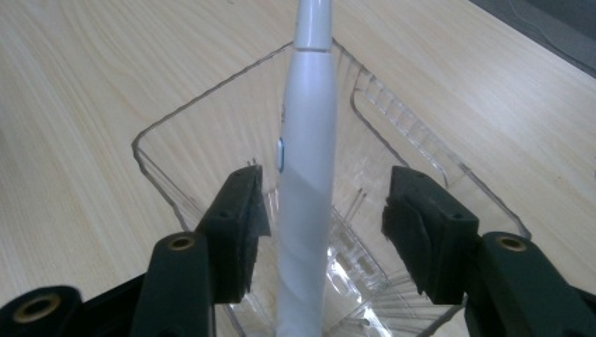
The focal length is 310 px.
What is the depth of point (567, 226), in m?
0.21
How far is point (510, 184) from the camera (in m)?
0.23
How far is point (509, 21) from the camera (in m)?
1.30
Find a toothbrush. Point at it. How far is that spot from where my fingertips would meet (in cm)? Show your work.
Where the fingertips would meet: at (321, 186), depth ≈ 11.2 cm
Toothbrush: at (309, 111), depth ≈ 8.8 cm
Forward = object depth - fingertip depth = 8.8 - 11.2 = -2.4 cm
Right of the fingertips ≈ -0.5 cm
Down from the fingertips ≈ -2.3 cm
Straight-line distance = √(forward² + right² + down²) = √((-2.4)² + (-0.5)² + (-2.3)²) = 3.4 cm
